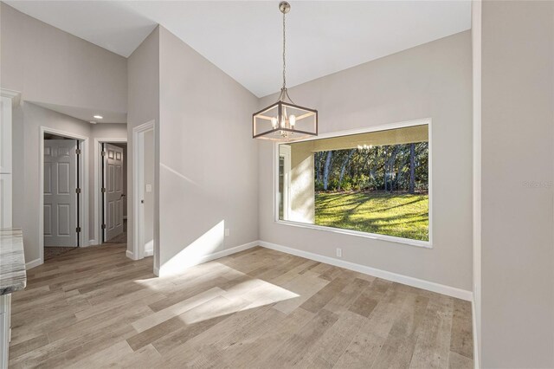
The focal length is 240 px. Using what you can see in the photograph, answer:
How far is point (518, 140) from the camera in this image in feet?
3.14

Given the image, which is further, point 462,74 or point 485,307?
point 462,74

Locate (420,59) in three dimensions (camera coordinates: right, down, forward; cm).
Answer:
(173, -151, 291)

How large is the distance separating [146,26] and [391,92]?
3.44 meters

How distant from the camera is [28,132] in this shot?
3.57 meters

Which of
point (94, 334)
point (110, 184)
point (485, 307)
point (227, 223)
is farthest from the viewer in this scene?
point (110, 184)

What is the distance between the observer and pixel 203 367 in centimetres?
171

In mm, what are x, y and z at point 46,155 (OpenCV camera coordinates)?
(-4440, -558, 4621)

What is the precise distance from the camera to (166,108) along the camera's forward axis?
3.34 meters

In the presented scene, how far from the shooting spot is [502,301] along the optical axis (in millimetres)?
1025

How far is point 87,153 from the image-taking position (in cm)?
473

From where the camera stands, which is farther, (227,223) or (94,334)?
(227,223)

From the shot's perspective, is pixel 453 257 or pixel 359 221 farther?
pixel 359 221

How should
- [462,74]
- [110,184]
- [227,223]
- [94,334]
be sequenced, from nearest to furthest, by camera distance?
[94,334], [462,74], [227,223], [110,184]

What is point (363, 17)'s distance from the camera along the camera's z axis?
104 inches

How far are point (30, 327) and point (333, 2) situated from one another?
14.0 ft

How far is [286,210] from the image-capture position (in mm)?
4523

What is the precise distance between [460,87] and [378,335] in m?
2.69

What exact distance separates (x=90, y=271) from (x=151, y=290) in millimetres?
1278

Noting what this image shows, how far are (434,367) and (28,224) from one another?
5.16 meters

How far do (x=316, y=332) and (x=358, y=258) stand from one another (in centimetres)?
158

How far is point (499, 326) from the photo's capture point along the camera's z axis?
3.46ft

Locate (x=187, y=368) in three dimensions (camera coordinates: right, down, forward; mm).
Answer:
(-633, 1300, 1696)
